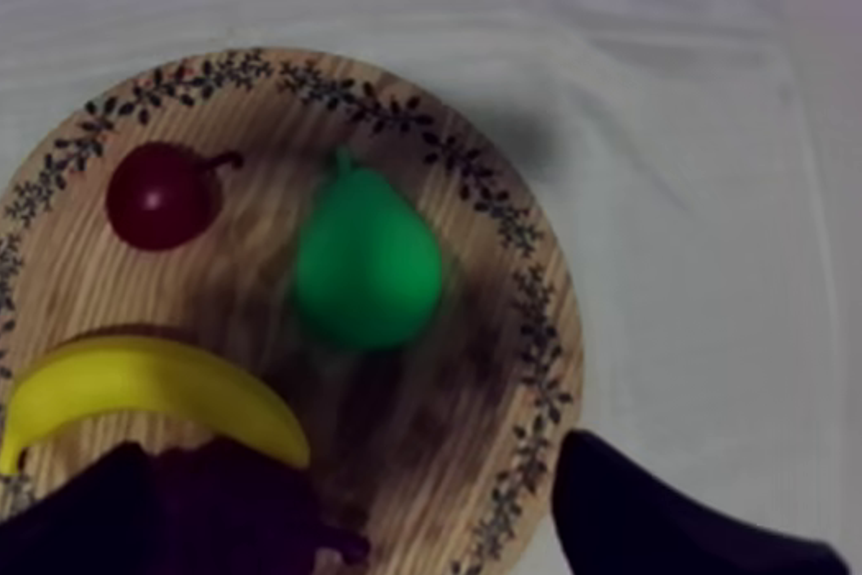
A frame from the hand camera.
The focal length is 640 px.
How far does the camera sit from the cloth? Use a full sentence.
The estimated depth of the cloth from the camera is 0.321m.
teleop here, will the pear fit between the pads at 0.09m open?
Yes
